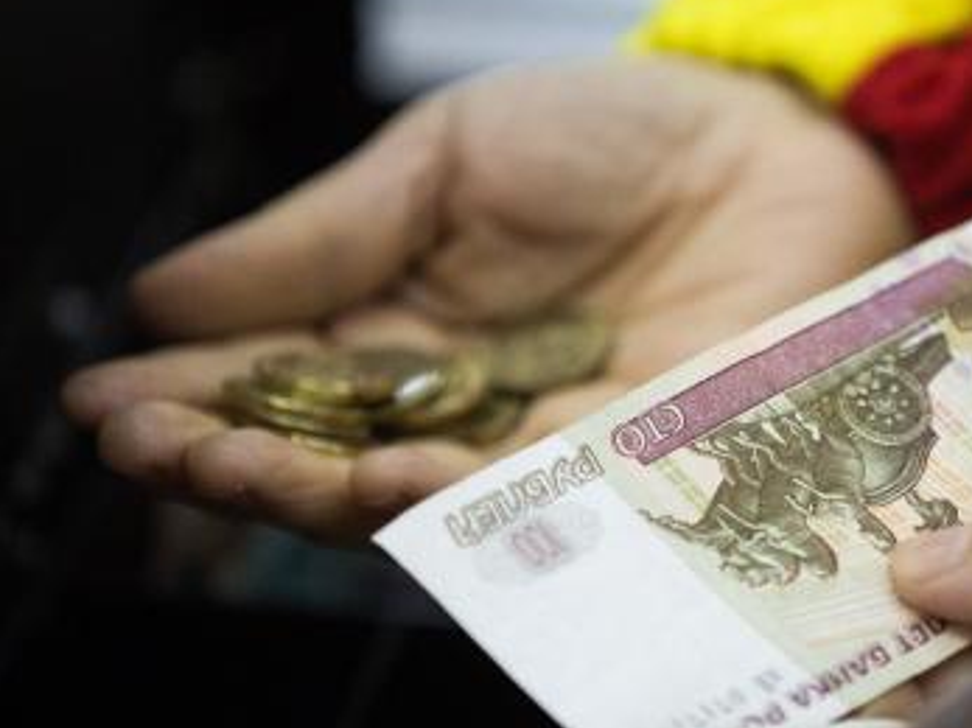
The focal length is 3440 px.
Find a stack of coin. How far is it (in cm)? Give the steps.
Position in the image: (418, 385)
Opposite edges: (228, 413), (606, 357)
Size in the image = √((606 − 228)² + (413 − 357)²) = 382 px
Physical size ≈ 6.9 cm
Depth = focal length × physical size ÷ size in the image = 3440 × 6.9 ÷ 382 = 62.1 cm
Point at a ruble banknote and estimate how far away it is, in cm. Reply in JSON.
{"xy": [838, 466], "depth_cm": 57.2}
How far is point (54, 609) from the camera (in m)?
0.67
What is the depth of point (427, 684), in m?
0.69
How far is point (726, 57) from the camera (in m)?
0.69
